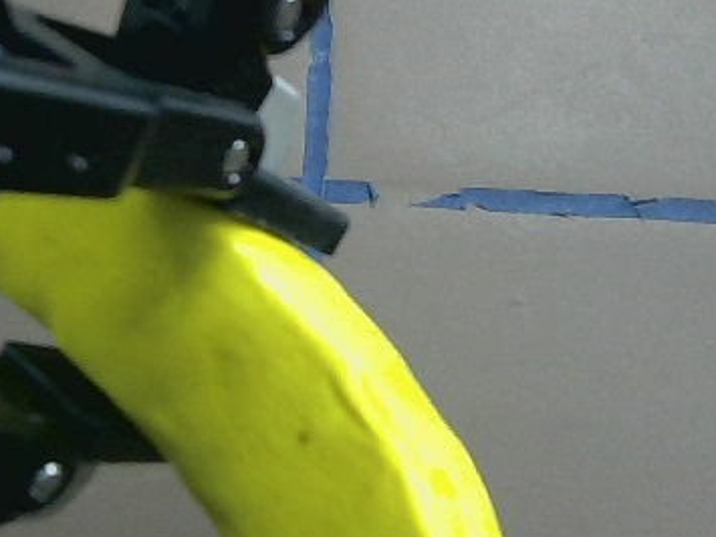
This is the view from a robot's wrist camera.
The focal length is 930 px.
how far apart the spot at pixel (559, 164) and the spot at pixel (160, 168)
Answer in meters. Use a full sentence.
The distance separating the spot at pixel (559, 164) and the spot at pixel (160, 168) is roughly 0.288 metres.
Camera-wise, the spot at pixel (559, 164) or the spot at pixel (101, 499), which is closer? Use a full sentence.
Between the spot at pixel (559, 164) and the spot at pixel (101, 499), the lens is nearest to the spot at pixel (101, 499).
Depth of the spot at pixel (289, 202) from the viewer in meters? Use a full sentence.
The spot at pixel (289, 202) is at a depth of 0.141 metres.
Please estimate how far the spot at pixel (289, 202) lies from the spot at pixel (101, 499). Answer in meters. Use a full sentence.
The spot at pixel (289, 202) and the spot at pixel (101, 499) are 0.220 metres apart.
